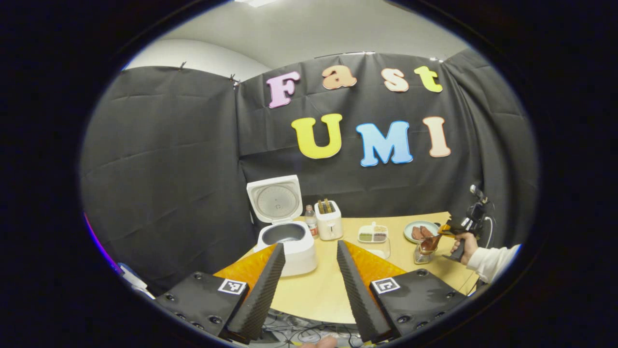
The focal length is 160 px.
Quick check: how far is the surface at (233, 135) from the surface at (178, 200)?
31.4 in.
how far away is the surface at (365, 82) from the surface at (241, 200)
56.9 in.
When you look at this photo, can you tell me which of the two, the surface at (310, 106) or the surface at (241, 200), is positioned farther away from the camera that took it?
The surface at (241, 200).
